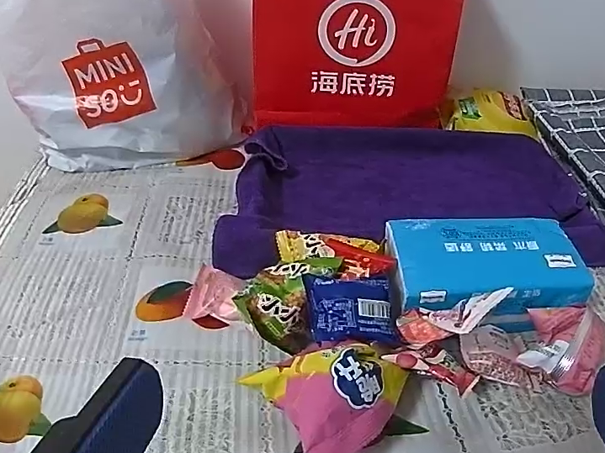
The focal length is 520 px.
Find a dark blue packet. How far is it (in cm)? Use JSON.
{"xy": [343, 308], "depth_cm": 33.2}
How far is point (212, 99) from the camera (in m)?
0.556
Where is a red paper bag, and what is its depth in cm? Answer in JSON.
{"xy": [357, 2], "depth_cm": 51.9}
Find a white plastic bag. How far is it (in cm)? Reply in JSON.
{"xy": [104, 50], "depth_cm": 45.5}
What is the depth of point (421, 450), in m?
0.305
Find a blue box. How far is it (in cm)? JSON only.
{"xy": [446, 260], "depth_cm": 37.9}
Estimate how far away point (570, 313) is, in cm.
36.2
